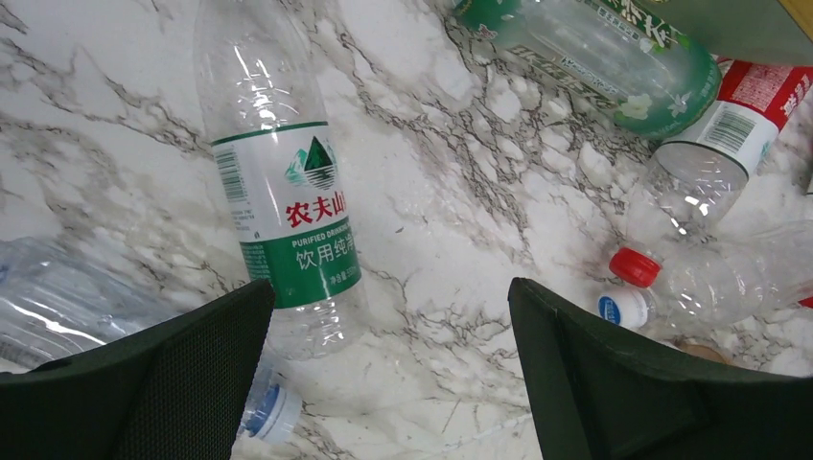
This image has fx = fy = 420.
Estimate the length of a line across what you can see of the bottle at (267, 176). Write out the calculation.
Real size ≈ 5.9 cm
Edges: (225, 189), (335, 157)
Size in pixels = sqrt((335 - 225)^2 + (189 - 157)^2) = 115 px
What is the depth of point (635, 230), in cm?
34.3
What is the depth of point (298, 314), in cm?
22.0
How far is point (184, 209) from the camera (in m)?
0.252
